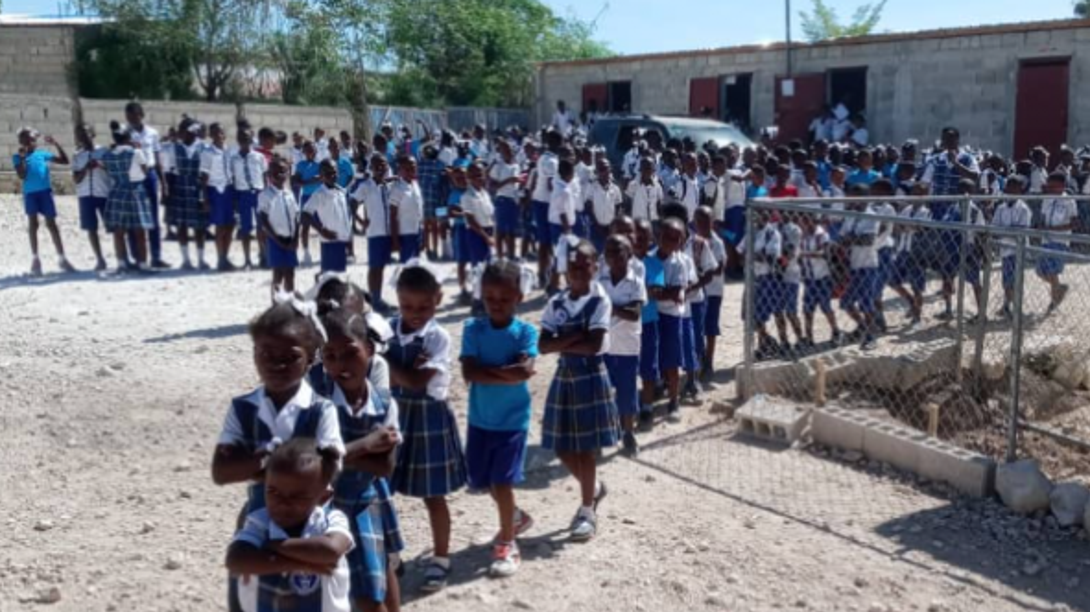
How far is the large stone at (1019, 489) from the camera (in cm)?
512.1
